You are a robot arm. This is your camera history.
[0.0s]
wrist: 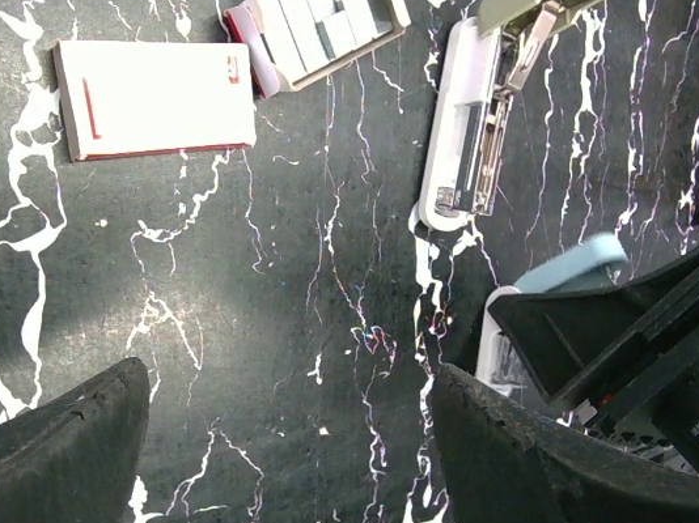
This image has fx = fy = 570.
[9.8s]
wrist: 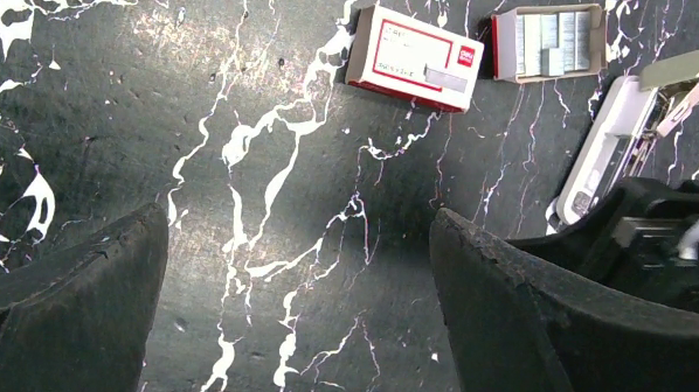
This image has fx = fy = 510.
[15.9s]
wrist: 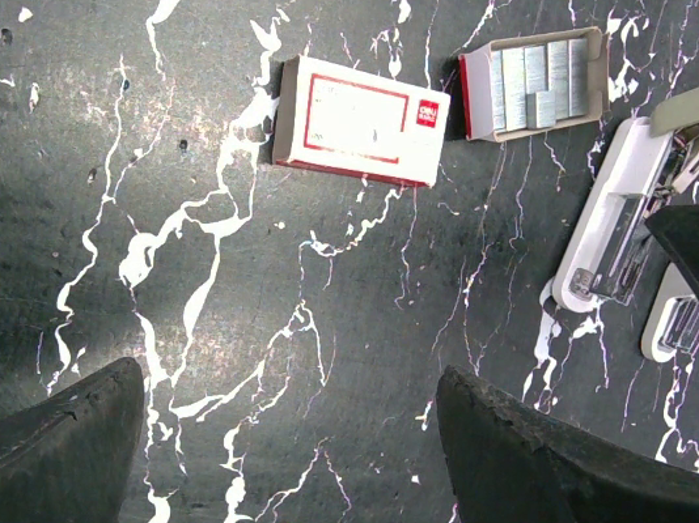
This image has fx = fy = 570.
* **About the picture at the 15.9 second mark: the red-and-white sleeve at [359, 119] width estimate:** 1.5 inches
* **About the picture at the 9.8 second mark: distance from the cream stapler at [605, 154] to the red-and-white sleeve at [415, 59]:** 6.1 inches
